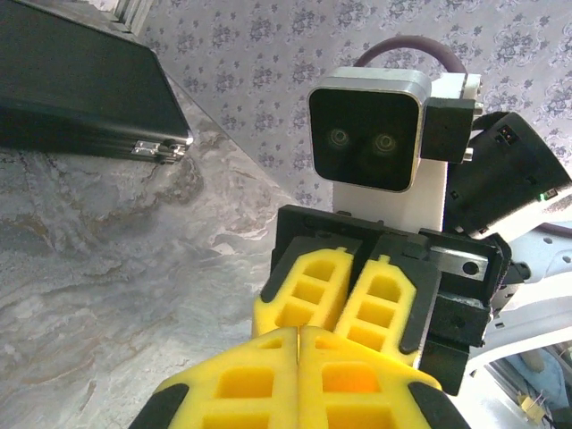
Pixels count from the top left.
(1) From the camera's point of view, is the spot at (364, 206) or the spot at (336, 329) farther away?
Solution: the spot at (364, 206)
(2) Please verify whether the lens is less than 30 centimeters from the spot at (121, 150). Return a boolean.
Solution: false
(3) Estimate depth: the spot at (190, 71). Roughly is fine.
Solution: ~75 centimeters
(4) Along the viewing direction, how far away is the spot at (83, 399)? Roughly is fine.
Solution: ~29 centimeters
